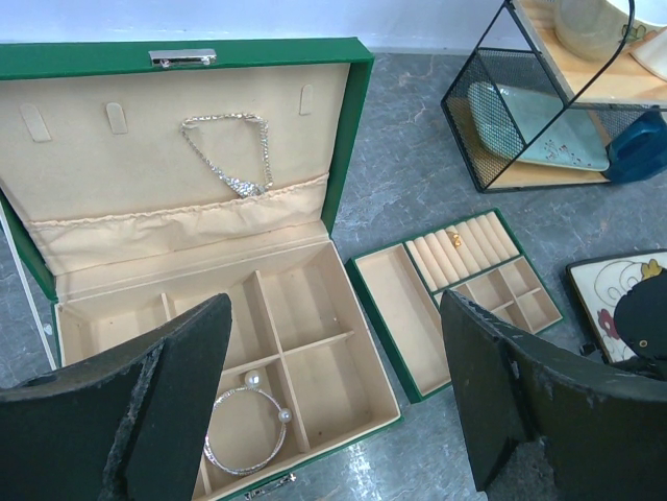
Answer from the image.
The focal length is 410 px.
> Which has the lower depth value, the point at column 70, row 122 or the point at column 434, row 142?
the point at column 70, row 122
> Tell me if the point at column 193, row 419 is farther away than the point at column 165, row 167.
no
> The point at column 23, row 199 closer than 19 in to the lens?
yes
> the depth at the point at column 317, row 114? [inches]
12 in
